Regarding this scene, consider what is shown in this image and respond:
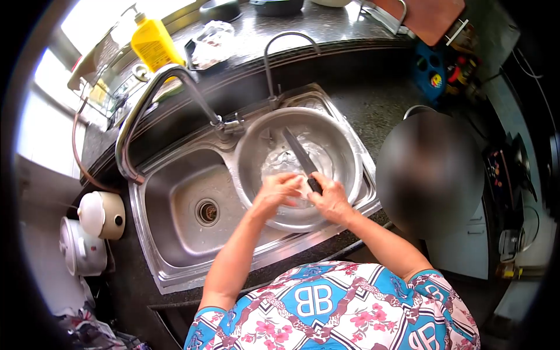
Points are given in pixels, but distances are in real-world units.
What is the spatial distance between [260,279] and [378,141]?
52.1 cm

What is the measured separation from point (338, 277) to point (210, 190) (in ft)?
1.913

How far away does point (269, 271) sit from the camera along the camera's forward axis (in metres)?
0.417

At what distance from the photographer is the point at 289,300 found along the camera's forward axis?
0.189m

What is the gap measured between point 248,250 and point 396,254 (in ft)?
0.926

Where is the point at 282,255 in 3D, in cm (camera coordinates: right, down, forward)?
(-1.5, 20.0, 42.5)

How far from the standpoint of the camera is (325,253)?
0.425 meters

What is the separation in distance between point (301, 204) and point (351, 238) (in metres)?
0.166

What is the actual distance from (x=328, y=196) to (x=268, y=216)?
12.0cm

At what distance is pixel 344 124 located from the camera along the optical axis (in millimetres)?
500

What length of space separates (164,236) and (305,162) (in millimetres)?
610

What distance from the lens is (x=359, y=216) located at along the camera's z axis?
1.071ft

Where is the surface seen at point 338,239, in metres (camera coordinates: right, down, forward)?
(0.130, 0.164, 0.435)

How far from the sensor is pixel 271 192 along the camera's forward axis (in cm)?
33.9

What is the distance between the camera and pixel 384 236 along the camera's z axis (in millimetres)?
287

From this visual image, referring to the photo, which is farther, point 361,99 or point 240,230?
point 361,99

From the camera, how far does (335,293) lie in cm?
18.6

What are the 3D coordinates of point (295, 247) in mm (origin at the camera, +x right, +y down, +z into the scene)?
(15, 181, 431)

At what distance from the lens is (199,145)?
1.653ft
